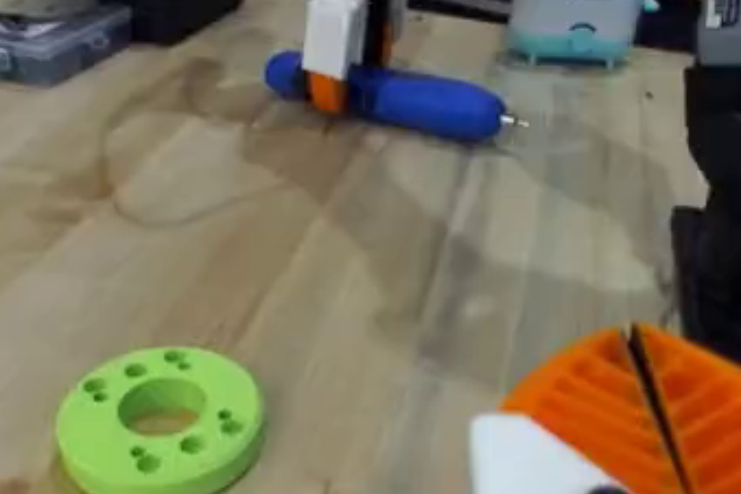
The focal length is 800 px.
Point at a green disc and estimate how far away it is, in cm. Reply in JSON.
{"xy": [160, 420], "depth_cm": 37.2}
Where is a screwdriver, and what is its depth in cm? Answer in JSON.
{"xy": [451, 110], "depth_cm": 63.1}
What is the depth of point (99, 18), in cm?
69.6
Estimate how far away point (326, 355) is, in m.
0.425
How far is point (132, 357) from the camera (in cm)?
37.8
